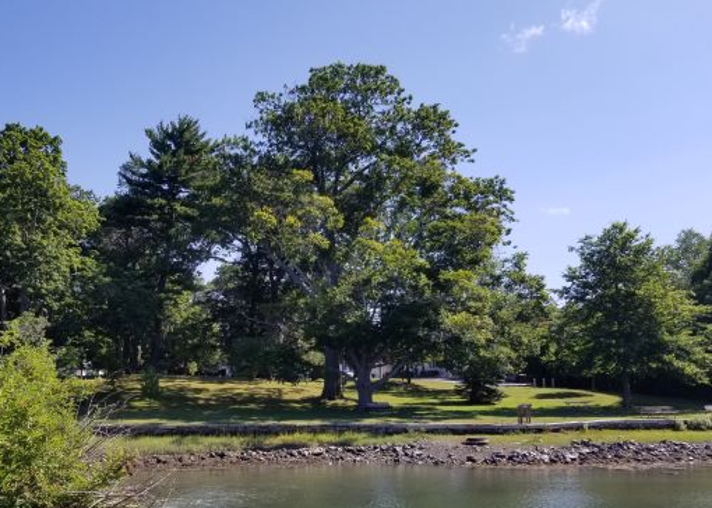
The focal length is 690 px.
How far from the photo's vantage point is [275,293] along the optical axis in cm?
5574

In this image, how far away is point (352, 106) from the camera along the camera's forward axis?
45.2m

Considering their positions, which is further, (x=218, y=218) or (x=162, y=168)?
(x=162, y=168)

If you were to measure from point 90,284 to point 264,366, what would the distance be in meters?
12.0

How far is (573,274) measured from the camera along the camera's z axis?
4365 cm

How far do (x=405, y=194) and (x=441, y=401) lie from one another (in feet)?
49.7

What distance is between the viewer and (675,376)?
43.5 metres

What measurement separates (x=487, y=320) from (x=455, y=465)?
37.7 ft

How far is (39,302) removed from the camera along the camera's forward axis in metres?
40.5

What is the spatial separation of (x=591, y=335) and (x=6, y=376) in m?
36.5

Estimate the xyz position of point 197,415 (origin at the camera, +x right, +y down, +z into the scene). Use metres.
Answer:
(-8.69, 8.84, 37.75)

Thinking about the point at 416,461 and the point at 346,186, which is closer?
the point at 416,461

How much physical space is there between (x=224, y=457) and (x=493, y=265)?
22.0 meters

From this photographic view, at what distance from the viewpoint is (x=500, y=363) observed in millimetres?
40020

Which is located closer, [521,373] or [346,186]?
[346,186]

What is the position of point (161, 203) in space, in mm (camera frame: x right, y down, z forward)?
(-13883, -3635, 49040)

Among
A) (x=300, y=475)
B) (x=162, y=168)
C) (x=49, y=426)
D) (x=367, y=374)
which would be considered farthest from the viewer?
(x=162, y=168)

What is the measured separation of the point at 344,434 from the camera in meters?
32.2

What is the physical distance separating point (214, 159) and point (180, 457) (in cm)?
2429

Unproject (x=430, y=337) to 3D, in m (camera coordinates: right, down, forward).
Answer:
(4.06, 4.52, 37.84)

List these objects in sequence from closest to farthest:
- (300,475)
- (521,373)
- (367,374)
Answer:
1. (300,475)
2. (367,374)
3. (521,373)

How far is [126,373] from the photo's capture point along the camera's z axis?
52.1 metres

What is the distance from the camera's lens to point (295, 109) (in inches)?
1701
